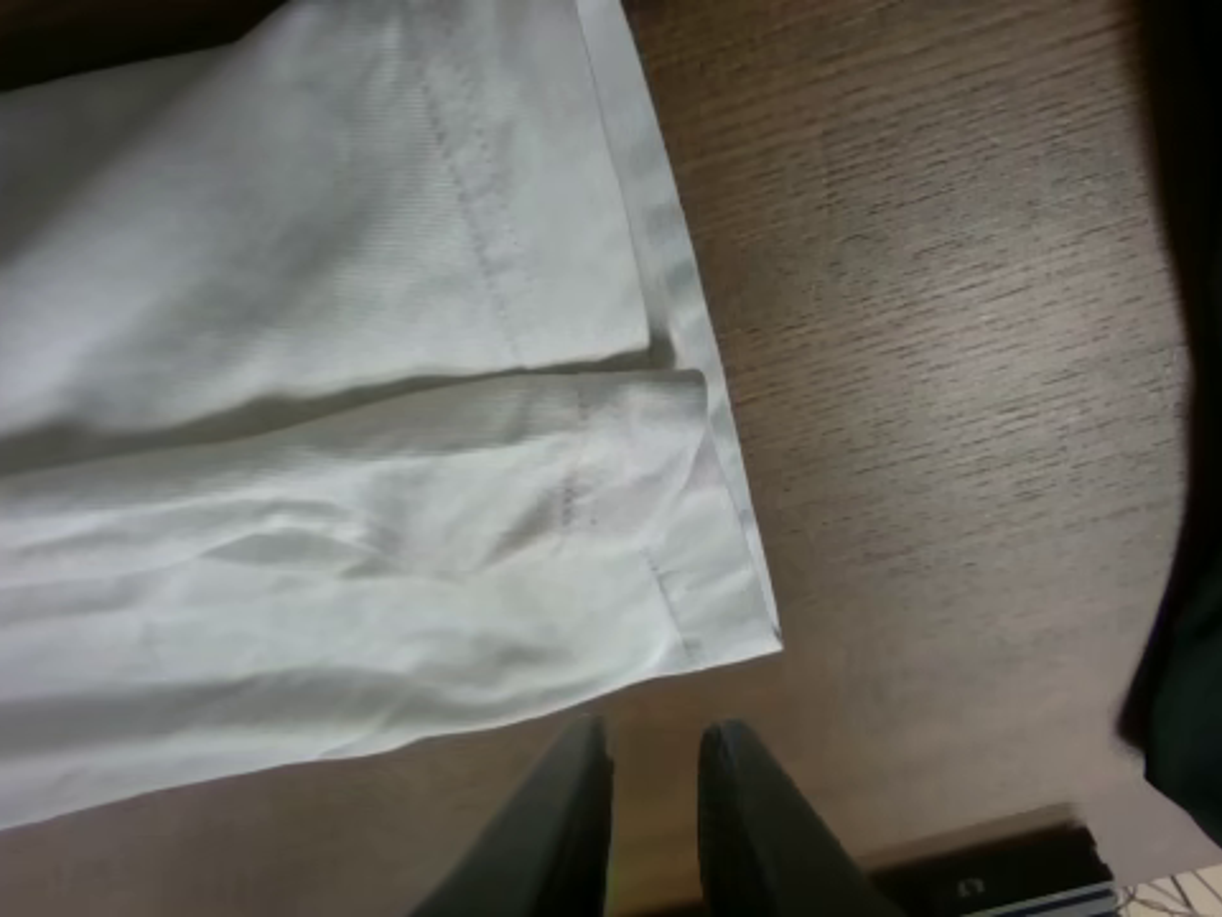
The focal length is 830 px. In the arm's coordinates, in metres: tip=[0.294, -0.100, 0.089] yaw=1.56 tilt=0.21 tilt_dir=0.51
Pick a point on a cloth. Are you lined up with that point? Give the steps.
Cloth: at (299, 497)
Going straight down, the gripper lands at: (605, 355)
Gap right in the picture ≈ -0.072 m
Gap up in the picture ≈ -0.034 m
Picture right, in the arm's axes = (cos(yaw), sin(yaw)) = (cos(1.56), sin(1.56)) = (0.011, 1.000)
Picture up, in the arm's axes = (-sin(yaw), cos(yaw)) = (-1.000, 0.011)
Move = gap right × picture right + gap up × picture up = -0.072 × (0.011, 1.000) + (-0.034) × (-1.000, 0.011) = (0.033, -0.072) m
Target = tip + move = (0.294, -0.100) + (0.033, -0.072) = (0.327, -0.172) m
Distance to move = √(0.033² + (-0.072)²) = 0.079 m
Lined up (within 0.02 m)? 0.079 ≥ 0.02, so no
